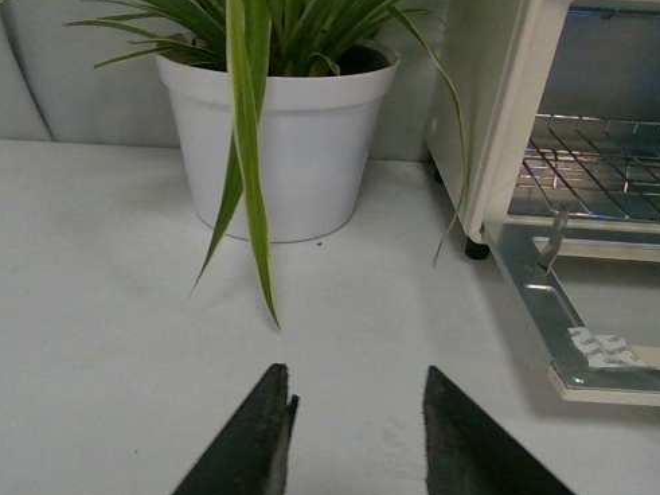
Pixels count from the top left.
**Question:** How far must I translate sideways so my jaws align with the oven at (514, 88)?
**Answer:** 4.7 inches right or so.

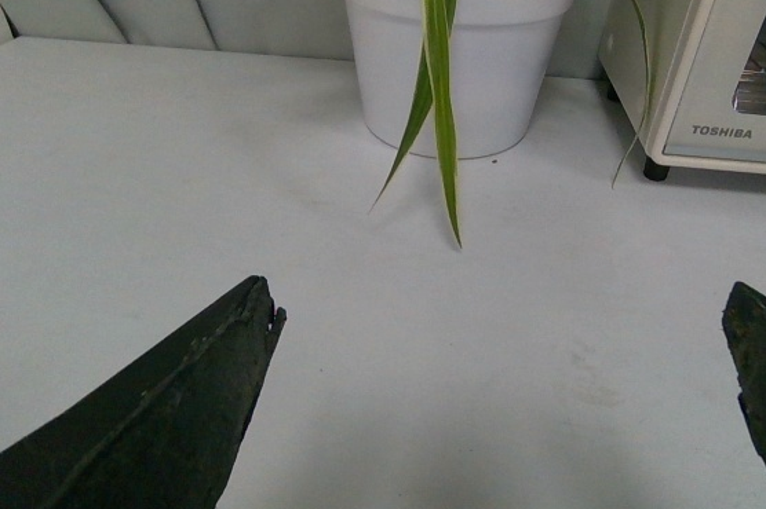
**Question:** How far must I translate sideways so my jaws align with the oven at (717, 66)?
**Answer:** 6.4 inches right or so.

